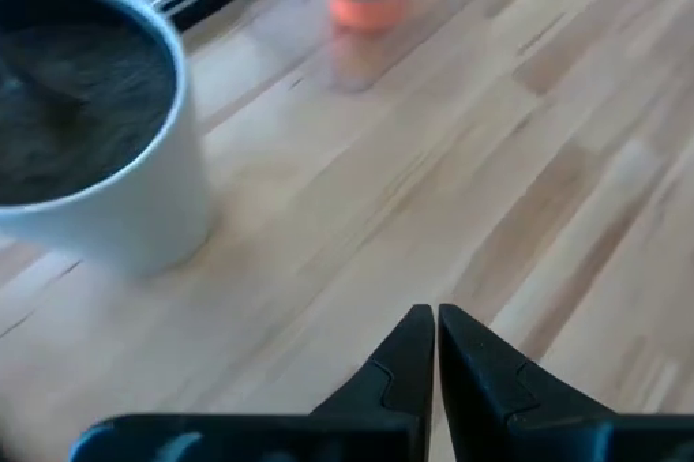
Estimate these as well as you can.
[INFO] forward TCP travel left to the plant pot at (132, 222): 118 mm
[INFO] the plant pot side-to-side offset relative to the gripper: Left 146 mm
